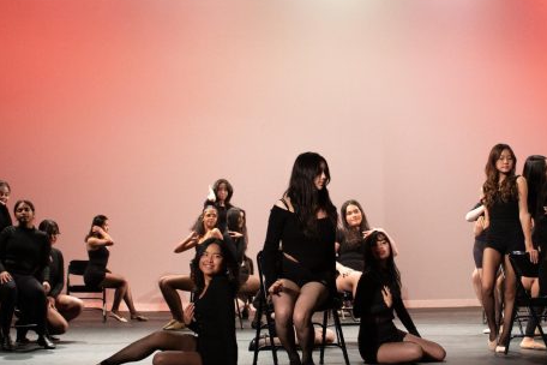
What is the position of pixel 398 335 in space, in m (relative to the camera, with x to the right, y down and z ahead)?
(0.79, 0.96, 5.45)

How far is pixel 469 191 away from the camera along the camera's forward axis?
1044cm

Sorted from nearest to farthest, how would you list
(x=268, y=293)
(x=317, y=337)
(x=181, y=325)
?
(x=268, y=293), (x=317, y=337), (x=181, y=325)

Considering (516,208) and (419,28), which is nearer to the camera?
(516,208)

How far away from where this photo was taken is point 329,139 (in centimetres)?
1006

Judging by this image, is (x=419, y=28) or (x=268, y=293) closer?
(x=268, y=293)

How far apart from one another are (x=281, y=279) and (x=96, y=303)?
5.27 m

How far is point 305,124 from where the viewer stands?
32.9 feet

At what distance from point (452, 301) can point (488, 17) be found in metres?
3.52

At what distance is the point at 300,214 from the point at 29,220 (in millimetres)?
2428

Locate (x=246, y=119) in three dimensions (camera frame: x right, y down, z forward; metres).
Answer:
(-0.31, -0.72, 9.94)

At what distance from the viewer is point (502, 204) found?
19.0ft

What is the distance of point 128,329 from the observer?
25.2ft

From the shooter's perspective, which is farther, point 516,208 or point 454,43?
point 454,43

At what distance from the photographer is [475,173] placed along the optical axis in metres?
10.5

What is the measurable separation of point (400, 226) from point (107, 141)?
349 centimetres

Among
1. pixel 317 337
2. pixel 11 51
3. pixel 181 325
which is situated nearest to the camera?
pixel 317 337

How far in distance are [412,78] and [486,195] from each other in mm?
4706

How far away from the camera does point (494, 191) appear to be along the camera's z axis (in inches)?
230

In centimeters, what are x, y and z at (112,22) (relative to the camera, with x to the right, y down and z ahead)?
(-179, -178, 970)

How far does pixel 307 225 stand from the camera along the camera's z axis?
4866 millimetres

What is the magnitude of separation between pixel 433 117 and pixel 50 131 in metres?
4.43

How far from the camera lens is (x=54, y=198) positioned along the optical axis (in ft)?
30.9
